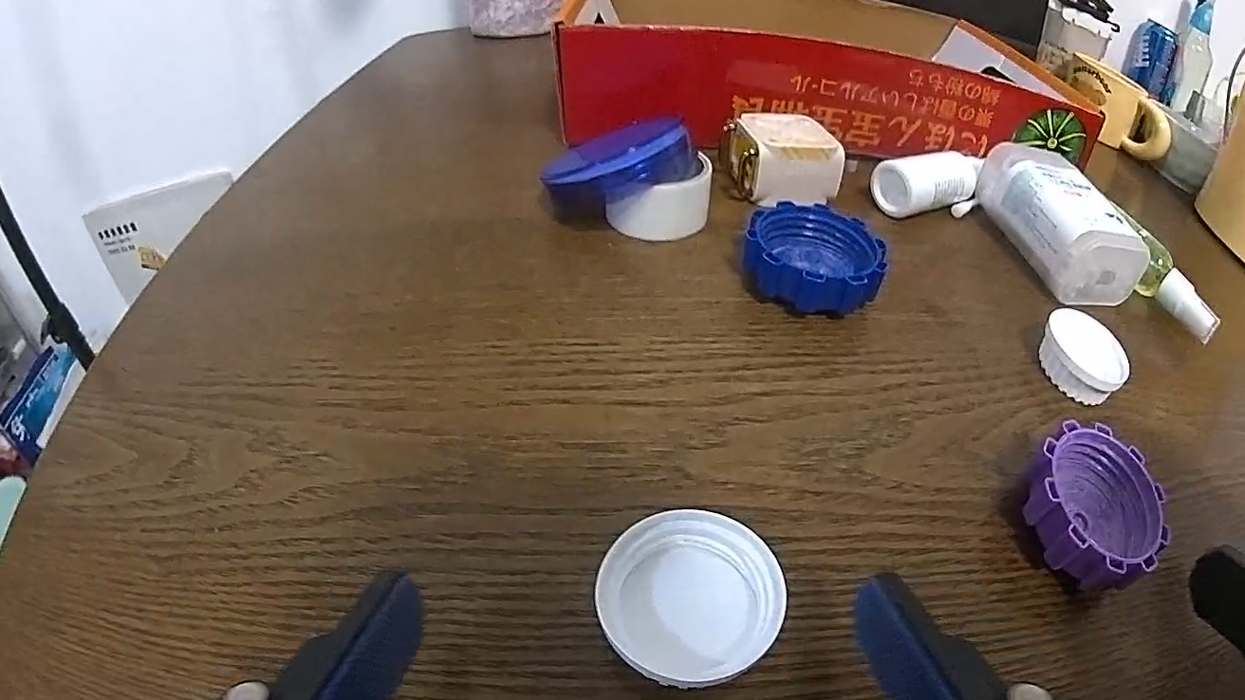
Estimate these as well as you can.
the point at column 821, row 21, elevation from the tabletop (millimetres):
38
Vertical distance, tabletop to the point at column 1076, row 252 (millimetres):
29
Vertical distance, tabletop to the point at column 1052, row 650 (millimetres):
0
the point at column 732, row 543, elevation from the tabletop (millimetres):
16
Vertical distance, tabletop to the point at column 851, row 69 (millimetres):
57
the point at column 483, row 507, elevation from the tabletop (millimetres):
0
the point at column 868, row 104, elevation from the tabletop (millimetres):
38
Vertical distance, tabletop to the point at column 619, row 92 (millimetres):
33
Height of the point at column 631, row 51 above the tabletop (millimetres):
56
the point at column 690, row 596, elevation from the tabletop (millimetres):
15
